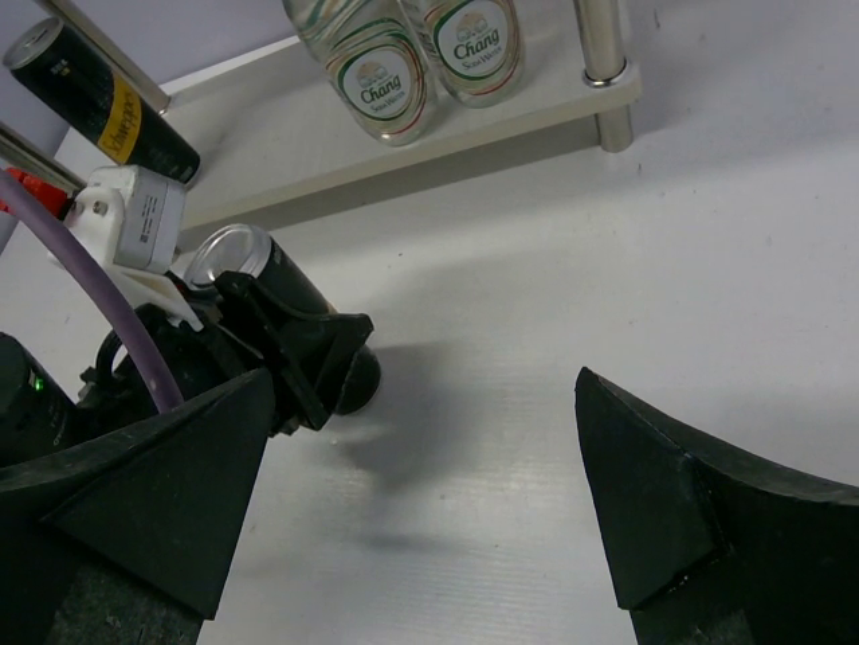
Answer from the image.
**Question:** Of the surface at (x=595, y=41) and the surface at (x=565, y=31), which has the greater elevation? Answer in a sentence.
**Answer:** It's the surface at (x=595, y=41).

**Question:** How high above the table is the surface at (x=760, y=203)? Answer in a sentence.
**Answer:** Its height is 0.0 inches.

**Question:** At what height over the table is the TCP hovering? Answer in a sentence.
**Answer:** The tips are 7.5 inches up.

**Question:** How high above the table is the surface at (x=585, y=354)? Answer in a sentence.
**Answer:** It's 0.0 inches up.

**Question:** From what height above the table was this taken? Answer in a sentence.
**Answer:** It's 12.6 inches up.

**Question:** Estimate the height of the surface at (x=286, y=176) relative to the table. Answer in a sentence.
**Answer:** Its height is 2.5 inches.

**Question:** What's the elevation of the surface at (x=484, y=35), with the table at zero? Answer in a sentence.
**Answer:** Its height is 4.7 inches.

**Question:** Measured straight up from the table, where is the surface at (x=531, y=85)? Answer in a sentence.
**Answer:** Its height is 2.6 inches.

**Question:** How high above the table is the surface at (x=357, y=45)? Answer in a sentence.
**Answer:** Its height is 5.9 inches.

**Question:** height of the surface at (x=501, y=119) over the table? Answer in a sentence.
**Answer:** It's 2.5 inches up.

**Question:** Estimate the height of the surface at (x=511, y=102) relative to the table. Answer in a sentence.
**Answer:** It's 2.6 inches up.

